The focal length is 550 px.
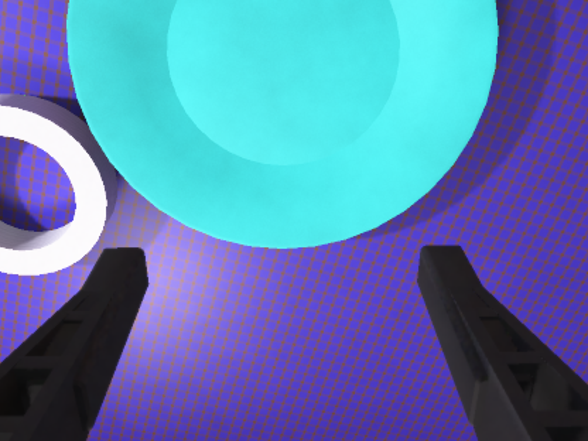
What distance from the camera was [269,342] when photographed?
41.2 centimetres

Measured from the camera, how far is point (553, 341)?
1.370 ft

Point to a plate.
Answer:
(281,30)

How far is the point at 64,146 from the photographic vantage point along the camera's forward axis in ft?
1.020

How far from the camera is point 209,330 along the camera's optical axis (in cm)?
40.6

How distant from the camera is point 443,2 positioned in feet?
0.943

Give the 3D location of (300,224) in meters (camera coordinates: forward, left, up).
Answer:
(0.346, -0.004, -0.002)

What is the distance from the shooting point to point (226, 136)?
13.03 inches

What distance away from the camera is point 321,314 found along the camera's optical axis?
40.1 cm

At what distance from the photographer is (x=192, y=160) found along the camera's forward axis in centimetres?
33.2
